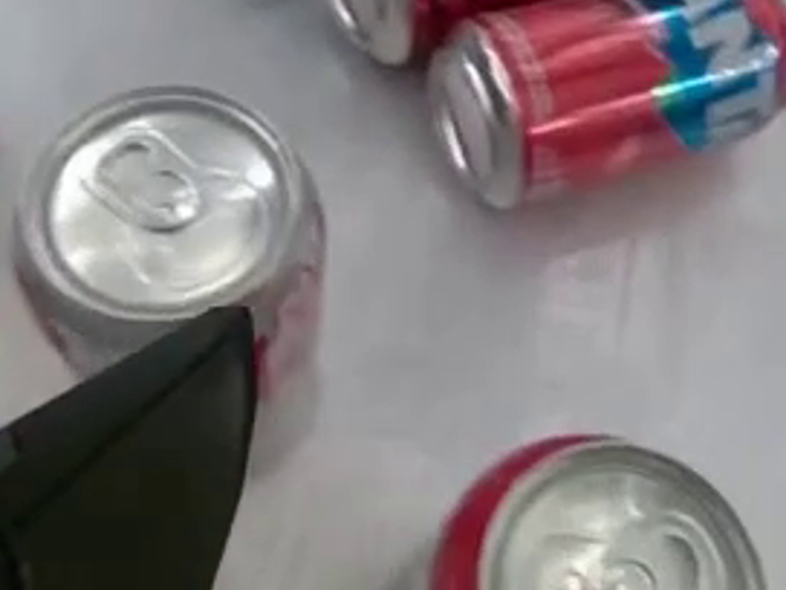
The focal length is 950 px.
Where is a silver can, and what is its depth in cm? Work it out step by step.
Position in the image: (169, 229)
Opposite edges: (19, 218), (323, 252)
Size in pixels = sqrt((323 - 19)**2 + (252 - 218)**2) = 306 px
Physical size ~ 6.0 cm
Depth = focal length * physical size / size in pixels = 950 * 6.0 / 306 = 18.6 cm
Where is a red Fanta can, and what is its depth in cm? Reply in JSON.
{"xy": [599, 82], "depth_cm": 29.8}
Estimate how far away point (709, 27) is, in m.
0.309
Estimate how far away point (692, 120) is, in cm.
31.3
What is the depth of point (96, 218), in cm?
18.3
